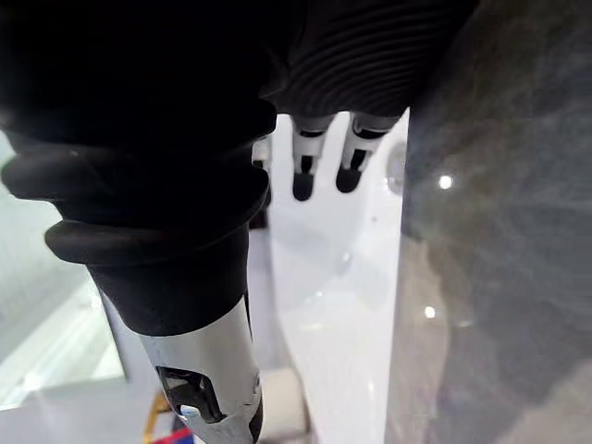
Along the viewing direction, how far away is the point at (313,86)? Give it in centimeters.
7.3 cm

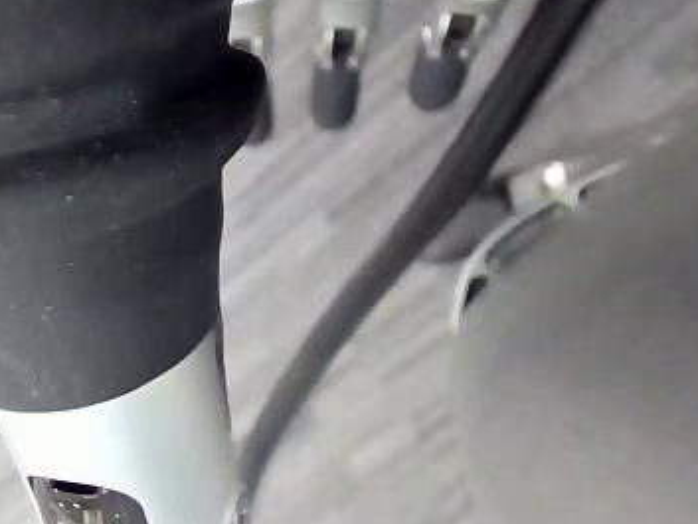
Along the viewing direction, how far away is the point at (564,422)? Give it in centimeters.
12.7 cm

